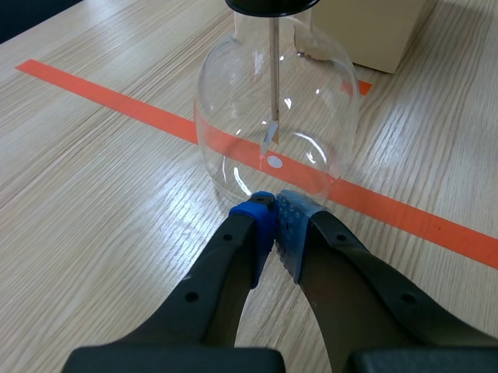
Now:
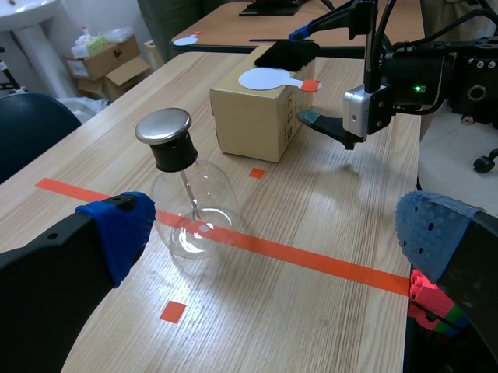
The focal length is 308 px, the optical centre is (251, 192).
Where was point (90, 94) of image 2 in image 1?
out of view
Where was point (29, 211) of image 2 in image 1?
[1, 103]
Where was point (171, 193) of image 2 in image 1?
[247, 76]
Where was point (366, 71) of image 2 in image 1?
out of view
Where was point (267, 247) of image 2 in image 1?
[389, 209]
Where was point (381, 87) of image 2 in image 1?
out of view
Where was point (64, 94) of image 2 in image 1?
out of view
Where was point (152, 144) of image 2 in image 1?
out of view
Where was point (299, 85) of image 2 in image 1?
out of view
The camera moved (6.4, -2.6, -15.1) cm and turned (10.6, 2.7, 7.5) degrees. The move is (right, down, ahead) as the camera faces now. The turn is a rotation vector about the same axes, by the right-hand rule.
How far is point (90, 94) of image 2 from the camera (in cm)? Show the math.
In image 1: out of view, so can't triangulate
Depth by eye: about 214.9 cm
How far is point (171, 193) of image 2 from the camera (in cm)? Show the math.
In image 1: (247, 76)
Lens distortion: small
With the camera's turn undone = (247, 76) rotated by (-10.6, -2.7, -7.5) degrees = (222, 139)
Disparity in y = 139 - 193 = -54 px
Pixels from centre = 139 - 192 = -53 px
Depth = (focal length * move down - pixels from centre * move ahead) / disparity = (308 * (-2.6) - (-53) * (-15.1)) / (-54) = (-800.8 - 800.3) / (-54) = -1601.1 / (-54) = 29.6 cm
